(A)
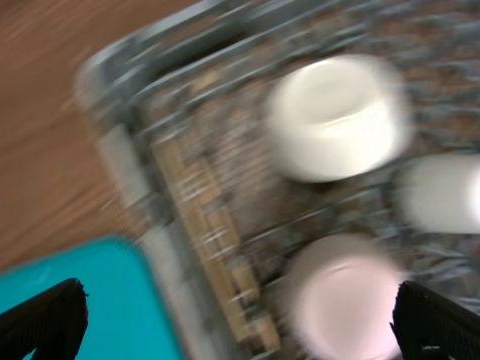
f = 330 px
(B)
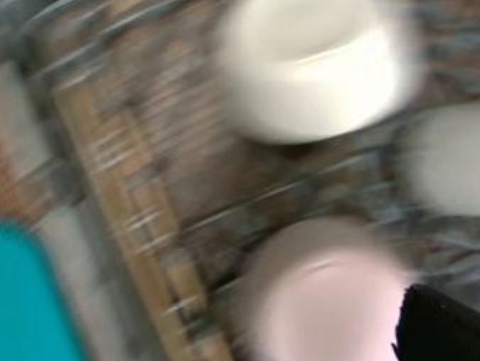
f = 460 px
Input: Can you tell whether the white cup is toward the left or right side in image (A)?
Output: right
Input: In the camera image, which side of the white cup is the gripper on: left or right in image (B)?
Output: left
